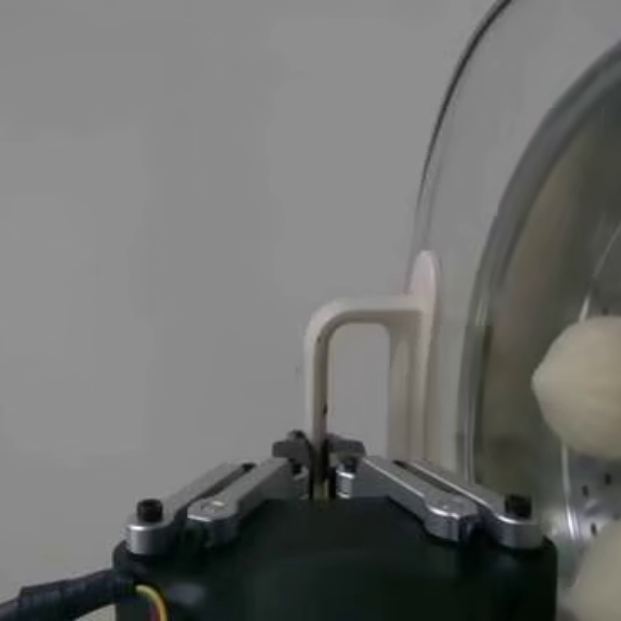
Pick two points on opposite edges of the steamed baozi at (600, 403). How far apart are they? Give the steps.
Real span ≈ 7.4 cm
Endpoints: (600, 316), (600, 458)
Span in pixels = 458 - 316 = 142 px
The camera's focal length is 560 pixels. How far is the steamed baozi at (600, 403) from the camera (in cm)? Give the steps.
Depth = focal length * real span / span in pixels = 560 * 7.4 / 142 = 29.2 cm
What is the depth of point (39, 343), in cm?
53.4
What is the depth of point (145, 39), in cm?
49.0
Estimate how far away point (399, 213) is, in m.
0.524
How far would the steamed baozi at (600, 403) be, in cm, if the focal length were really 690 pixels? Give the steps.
Depth = focal length * real span / span in pixels = 690 * 7.4 / 142 = 36.0 cm
